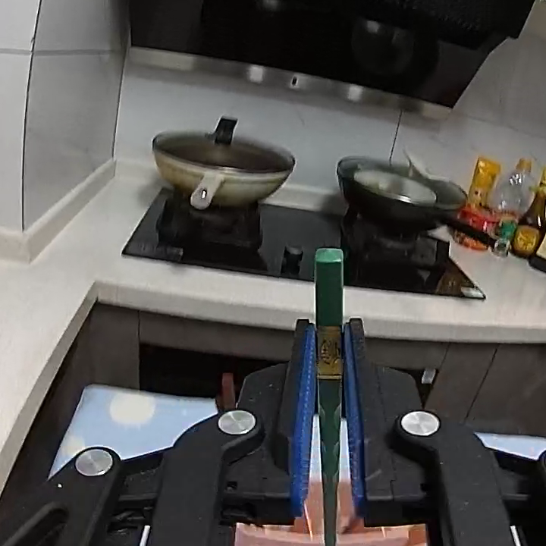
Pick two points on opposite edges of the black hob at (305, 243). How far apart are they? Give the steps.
Real size ≈ 72.4 cm
Endpoints: (140, 223), (454, 262)
Size in pixels = √((454 - 140)² + (262 - 223)²) = 316 px
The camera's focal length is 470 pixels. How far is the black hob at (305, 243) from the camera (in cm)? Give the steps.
Depth = focal length · real size / size in pixels = 470 · 72.4 / 316 = 107.7 cm
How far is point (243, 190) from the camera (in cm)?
93.0
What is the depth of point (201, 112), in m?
1.23
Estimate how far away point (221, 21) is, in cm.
104.2
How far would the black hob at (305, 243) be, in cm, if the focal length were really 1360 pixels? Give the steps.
Depth = focal length · real size / size in pixels = 1360 · 72.4 / 316 = 311.6 cm
